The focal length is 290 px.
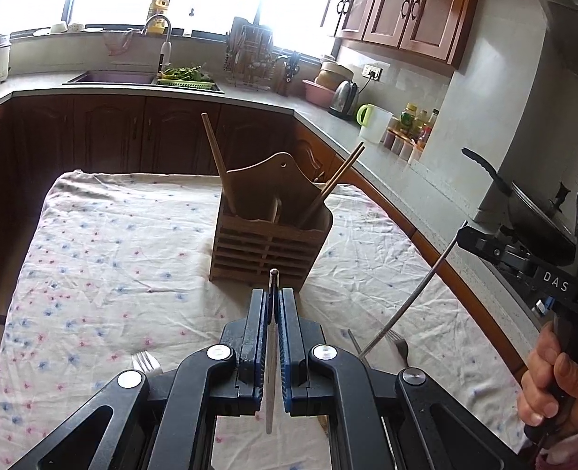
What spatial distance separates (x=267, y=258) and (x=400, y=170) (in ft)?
2.60

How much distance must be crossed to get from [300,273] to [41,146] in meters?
1.39

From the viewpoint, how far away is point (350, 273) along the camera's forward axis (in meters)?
0.52

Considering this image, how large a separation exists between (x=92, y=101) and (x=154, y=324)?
3.859 ft

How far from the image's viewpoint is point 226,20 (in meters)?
1.51

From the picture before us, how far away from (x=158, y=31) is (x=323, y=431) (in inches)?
74.24

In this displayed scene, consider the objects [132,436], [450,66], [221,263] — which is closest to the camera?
[132,436]

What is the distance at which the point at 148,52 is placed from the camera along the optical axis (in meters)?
1.30

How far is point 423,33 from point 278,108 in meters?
0.78

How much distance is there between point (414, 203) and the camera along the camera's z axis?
0.77 metres

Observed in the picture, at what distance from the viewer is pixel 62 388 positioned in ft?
0.67

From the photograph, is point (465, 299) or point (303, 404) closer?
point (303, 404)

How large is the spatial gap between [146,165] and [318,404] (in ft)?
4.76

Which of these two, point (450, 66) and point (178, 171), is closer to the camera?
point (450, 66)

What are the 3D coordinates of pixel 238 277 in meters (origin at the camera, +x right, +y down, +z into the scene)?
(-0.073, 0.061, 0.413)

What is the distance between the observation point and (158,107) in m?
1.11

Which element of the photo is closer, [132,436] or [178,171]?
[132,436]

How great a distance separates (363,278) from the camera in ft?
1.71

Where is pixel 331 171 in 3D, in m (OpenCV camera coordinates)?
(0.164, -0.238, 1.072)

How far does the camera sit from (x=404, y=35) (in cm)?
97.5

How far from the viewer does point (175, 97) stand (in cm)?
110.7

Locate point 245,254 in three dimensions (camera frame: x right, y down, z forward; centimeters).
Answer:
(-5.8, 2.6, 38.8)

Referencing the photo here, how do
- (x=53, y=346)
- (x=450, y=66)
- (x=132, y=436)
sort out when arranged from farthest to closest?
1. (x=450, y=66)
2. (x=53, y=346)
3. (x=132, y=436)
